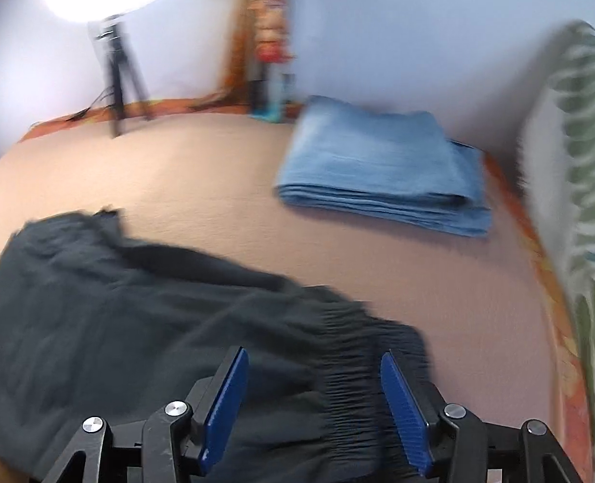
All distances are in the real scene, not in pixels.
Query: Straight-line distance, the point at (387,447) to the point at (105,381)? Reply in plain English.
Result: approx 19.0 centimeters
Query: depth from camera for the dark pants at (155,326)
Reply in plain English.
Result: Around 18.3 centimeters.
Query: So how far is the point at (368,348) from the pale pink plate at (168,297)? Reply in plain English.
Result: I can't tell, because I don't see any pale pink plate.
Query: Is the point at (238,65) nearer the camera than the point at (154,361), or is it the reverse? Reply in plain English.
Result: Looks like the point at (154,361).
